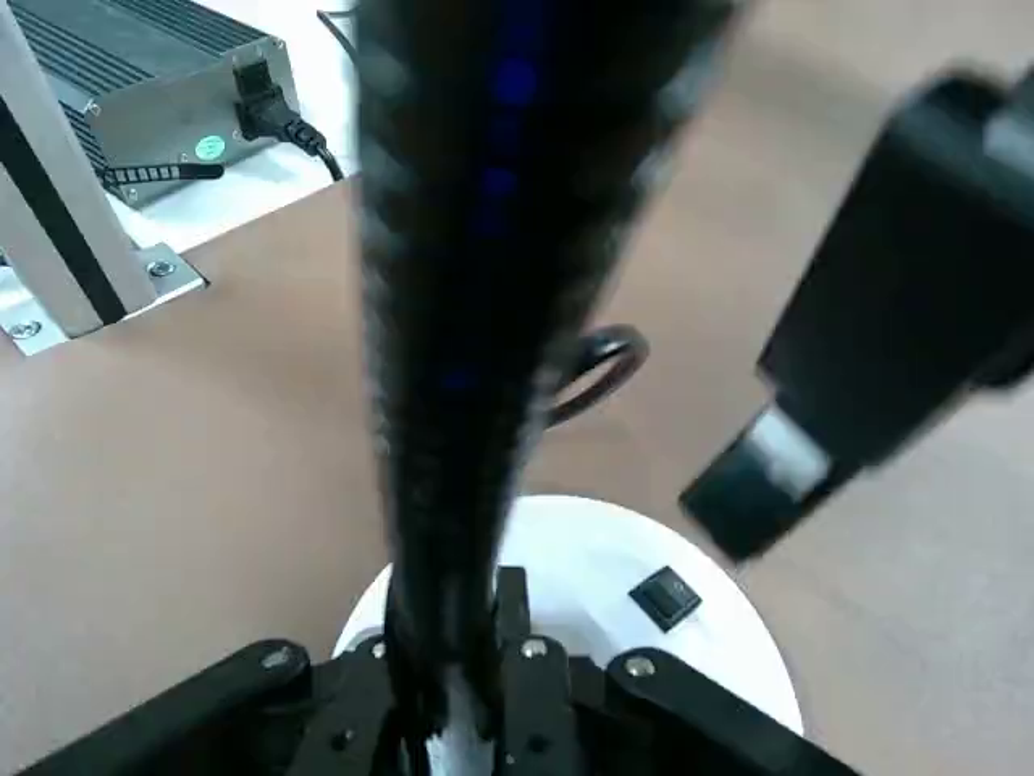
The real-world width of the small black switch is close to 16 mm.
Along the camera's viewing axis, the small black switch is 201 mm out.
